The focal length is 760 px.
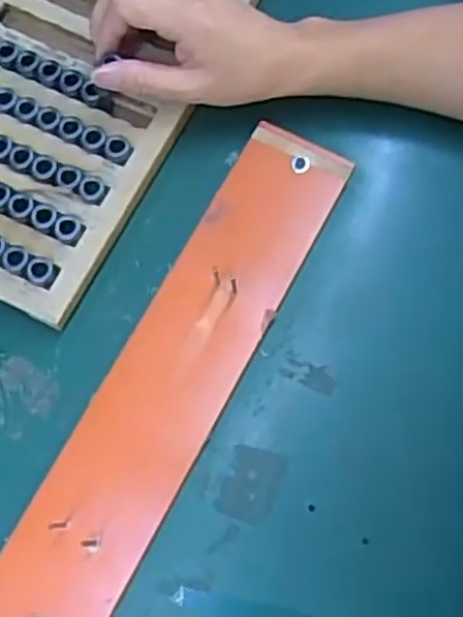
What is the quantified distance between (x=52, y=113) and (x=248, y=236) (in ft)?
0.509

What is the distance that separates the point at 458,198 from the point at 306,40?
14.6 centimetres

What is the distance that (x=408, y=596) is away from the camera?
0.445m

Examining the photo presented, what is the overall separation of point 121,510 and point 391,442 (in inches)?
6.47

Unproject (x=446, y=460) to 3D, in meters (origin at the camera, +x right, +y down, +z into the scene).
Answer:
(0.127, 0.088, 0.461)

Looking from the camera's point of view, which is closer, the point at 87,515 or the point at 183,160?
the point at 87,515

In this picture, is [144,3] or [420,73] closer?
[144,3]

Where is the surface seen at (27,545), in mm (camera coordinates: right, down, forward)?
(-115, 131, 437)

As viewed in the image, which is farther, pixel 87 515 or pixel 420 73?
pixel 420 73

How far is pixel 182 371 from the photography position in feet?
1.552

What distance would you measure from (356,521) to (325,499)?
0.069ft

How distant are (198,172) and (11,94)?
13.7 centimetres

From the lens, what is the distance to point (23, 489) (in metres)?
0.462

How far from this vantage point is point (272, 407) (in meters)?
0.472

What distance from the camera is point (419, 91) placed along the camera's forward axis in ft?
1.631

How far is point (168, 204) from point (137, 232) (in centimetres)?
2.9

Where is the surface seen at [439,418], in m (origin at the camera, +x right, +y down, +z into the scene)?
(0.125, 0.065, 0.468)

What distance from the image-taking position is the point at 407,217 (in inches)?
19.76

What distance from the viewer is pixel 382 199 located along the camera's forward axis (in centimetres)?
50.4

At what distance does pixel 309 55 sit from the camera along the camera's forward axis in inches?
18.88

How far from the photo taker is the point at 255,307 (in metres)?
0.481
